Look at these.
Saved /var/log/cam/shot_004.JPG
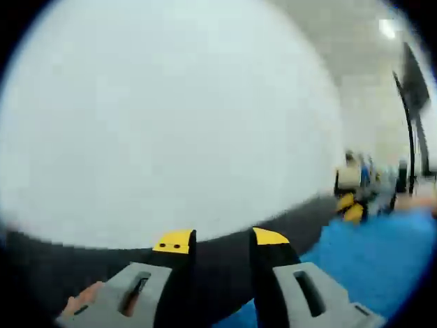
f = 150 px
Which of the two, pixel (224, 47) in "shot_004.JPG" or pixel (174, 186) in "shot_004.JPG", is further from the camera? Pixel (224, 47) in "shot_004.JPG" lies farther out.
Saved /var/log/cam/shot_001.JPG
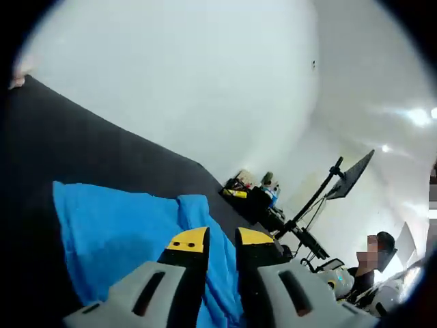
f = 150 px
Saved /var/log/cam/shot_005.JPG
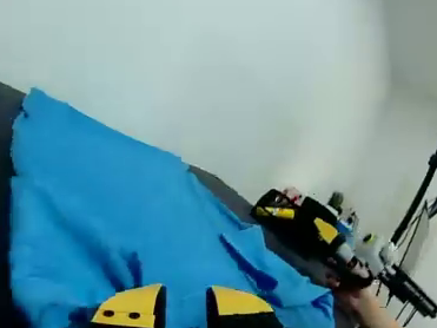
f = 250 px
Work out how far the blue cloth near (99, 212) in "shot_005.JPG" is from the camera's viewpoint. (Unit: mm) Roughly 230 mm.
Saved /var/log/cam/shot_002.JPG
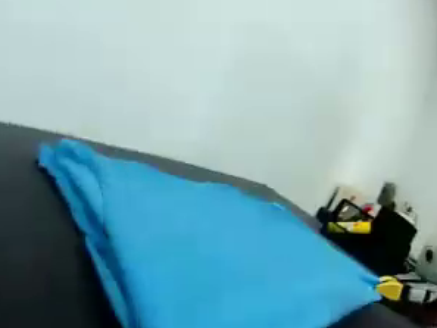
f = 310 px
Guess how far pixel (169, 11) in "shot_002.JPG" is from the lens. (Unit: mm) I'd estimate 539 mm.
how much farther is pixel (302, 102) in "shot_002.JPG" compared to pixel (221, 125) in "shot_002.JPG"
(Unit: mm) by 189 mm
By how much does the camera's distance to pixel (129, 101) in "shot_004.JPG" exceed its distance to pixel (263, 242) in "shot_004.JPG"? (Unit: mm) I'd say 92 mm.
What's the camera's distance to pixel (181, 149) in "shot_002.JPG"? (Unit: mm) Approximately 696 mm.
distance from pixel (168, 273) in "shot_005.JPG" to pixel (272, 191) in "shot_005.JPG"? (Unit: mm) It comes to 592 mm.
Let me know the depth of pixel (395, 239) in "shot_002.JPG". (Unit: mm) Approximately 664 mm.
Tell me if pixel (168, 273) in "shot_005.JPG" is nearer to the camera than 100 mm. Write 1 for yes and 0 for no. 0
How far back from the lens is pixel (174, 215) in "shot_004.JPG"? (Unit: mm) I'd say 212 mm.
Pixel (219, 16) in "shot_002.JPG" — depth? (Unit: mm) 618 mm.
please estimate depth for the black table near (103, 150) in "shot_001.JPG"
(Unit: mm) Roughly 243 mm from the viewpoint.
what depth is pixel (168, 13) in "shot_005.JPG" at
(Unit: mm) Pixel (168, 13) in "shot_005.JPG" sits about 561 mm away.
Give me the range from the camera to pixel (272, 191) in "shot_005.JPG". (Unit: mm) Around 763 mm.
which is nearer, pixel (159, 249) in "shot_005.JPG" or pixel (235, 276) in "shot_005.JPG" Pixel (159, 249) in "shot_005.JPG" sits closer.
